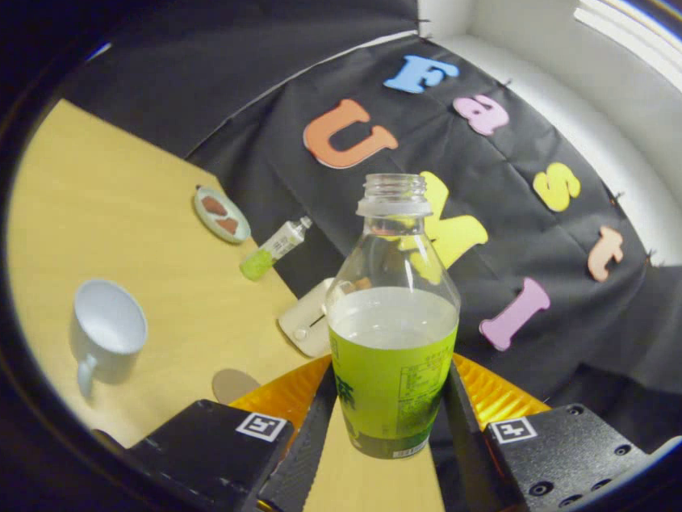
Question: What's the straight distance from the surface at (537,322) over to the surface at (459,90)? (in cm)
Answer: 110.8

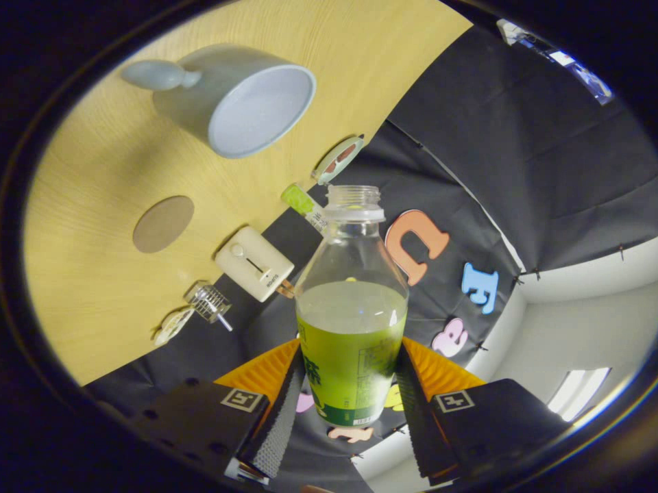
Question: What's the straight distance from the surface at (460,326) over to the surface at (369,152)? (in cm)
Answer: 113.9

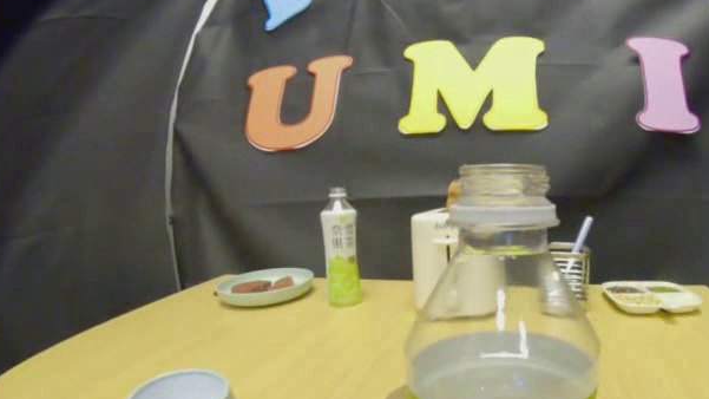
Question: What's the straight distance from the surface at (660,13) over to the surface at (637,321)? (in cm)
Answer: 89.8

